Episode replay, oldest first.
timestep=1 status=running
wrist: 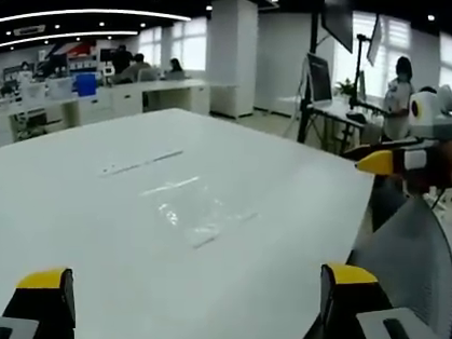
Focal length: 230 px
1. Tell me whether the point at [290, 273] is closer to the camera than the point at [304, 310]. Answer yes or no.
no
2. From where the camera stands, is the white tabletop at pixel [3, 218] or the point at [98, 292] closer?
the point at [98, 292]
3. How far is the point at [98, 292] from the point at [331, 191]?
58.7cm
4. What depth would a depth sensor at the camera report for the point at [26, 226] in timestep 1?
32.4cm
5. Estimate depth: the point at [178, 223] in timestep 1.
42.0cm
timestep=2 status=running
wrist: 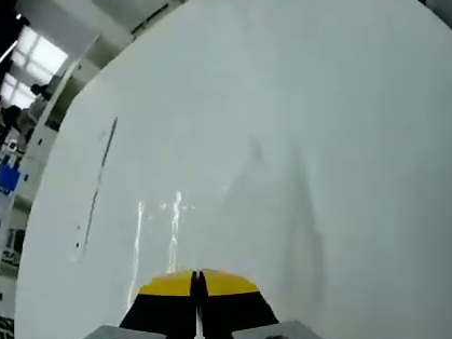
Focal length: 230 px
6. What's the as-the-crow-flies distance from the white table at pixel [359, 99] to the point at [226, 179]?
14.6cm
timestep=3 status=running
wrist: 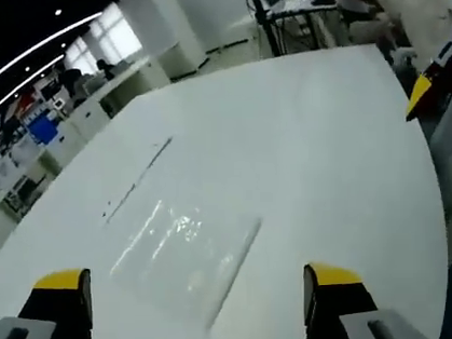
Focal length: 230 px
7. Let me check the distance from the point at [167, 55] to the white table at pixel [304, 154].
450.1cm
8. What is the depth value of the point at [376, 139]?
31.4cm
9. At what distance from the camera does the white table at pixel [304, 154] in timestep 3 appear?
36.4cm
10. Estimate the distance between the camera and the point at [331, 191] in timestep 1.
58.7cm
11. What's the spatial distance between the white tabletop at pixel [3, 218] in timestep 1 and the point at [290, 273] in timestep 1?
59.5cm
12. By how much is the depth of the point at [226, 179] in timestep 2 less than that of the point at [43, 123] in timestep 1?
305.7cm
